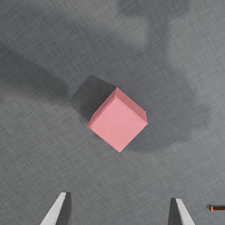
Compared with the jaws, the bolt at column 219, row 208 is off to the right.
